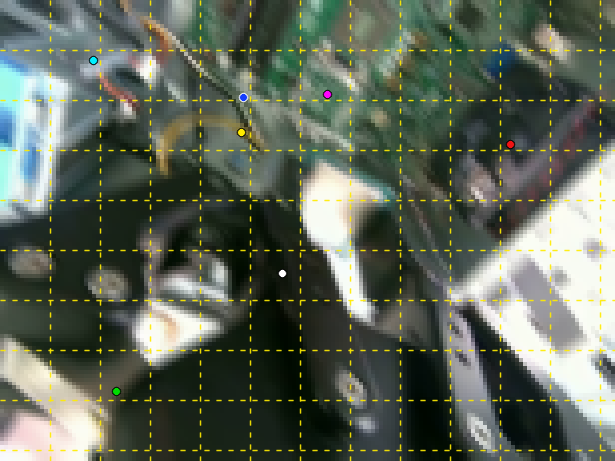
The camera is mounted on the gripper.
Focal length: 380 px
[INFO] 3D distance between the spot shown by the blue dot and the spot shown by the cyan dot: 15.0 cm
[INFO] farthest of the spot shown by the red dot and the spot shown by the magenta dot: the spot shown by the magenta dot
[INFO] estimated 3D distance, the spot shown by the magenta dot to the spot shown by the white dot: 27.3 cm
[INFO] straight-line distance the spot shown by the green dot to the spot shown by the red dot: 24.4 cm
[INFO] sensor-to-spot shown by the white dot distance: 8.4 cm
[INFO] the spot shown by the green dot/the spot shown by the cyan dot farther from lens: the spot shown by the cyan dot
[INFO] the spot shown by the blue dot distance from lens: 33.6 cm
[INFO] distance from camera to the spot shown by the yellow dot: 32.0 cm
